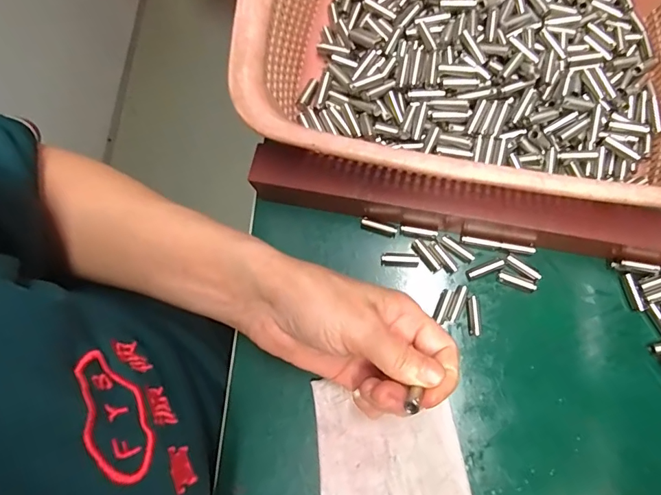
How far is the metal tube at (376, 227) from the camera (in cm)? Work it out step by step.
Opposite edges: (359, 223), (397, 233)
Actual size ~ 2.6 cm
Apparent size = sqrt((397 - 359)**2 + (233 - 223)**2) = 39 px
Focal length ~ 420 px
Depth = focal length * actual size / apparent size = 420 * 2.6 / 39 = 28.0 cm
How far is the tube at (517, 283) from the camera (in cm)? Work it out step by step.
Opposite edges: (498, 275), (536, 289)
Actual size ~ 2.7 cm
Apparent size = sqrt((536 - 498)**2 + (289 - 275)**2) = 40 px
Depth = focal length * actual size / apparent size = 420 * 2.7 / 40 = 28.4 cm
